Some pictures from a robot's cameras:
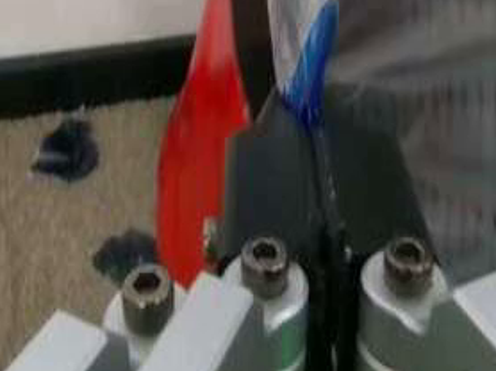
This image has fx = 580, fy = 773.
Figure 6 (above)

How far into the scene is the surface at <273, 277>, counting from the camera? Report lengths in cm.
Looks like 9.1 centimetres.
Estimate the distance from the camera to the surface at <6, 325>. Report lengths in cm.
43.0 centimetres or so.
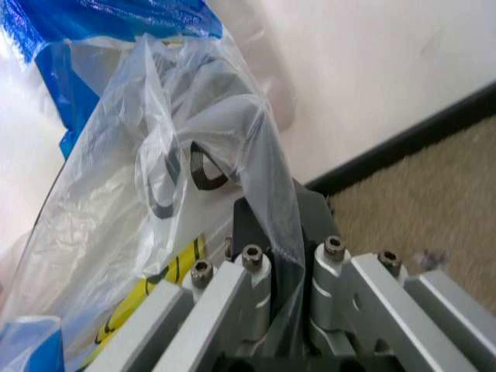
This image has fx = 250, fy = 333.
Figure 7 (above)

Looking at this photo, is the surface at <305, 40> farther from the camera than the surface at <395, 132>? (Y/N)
N.
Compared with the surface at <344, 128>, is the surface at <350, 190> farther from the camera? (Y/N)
Y.
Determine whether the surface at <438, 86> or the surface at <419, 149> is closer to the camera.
The surface at <438, 86> is the nearer one.
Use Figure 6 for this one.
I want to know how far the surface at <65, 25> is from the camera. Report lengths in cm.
About 48.0 centimetres from the camera.
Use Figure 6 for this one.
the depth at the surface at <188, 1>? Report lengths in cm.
Somewhere near 50.5 centimetres.
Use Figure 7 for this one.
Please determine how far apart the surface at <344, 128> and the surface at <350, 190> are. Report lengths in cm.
I get 11.5 centimetres.
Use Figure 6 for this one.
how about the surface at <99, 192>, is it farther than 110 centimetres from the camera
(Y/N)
N.
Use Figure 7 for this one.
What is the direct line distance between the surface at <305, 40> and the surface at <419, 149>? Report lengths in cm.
approx 27.8 centimetres
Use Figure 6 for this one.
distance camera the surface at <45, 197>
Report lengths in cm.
Maybe 48.6 centimetres.
